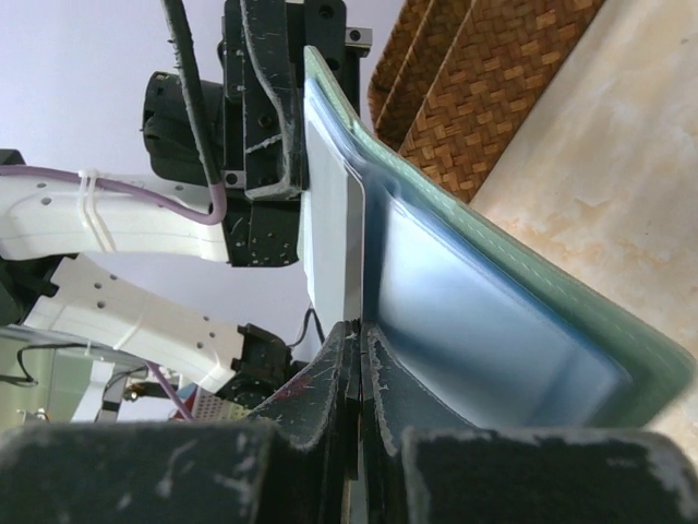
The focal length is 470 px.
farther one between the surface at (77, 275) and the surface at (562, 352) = the surface at (77, 275)
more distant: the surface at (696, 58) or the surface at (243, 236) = the surface at (243, 236)
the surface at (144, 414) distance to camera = 93 centimetres
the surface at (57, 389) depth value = 268 centimetres
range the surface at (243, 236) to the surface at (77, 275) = 18 centimetres
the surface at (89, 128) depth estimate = 69 centimetres
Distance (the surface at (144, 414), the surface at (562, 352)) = 99 centimetres
